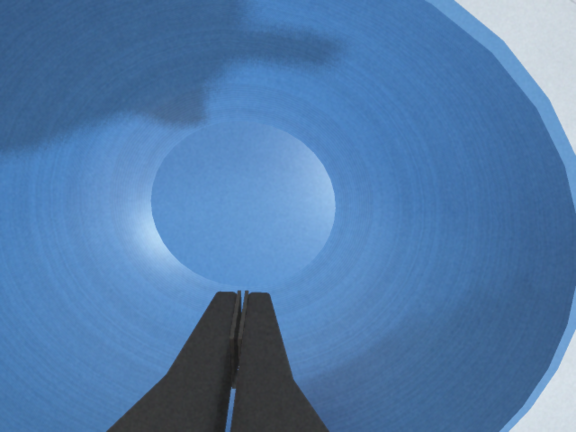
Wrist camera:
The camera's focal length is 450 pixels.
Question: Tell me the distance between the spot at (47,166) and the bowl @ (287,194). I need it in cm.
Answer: 9.3 centimeters

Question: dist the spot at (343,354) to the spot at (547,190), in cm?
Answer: 11.9 centimeters

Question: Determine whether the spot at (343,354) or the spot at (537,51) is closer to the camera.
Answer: the spot at (537,51)

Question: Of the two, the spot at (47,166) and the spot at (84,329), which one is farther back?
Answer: the spot at (84,329)

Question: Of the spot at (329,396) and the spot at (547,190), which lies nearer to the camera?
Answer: the spot at (547,190)

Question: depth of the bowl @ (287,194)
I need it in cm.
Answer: 19.4 centimeters

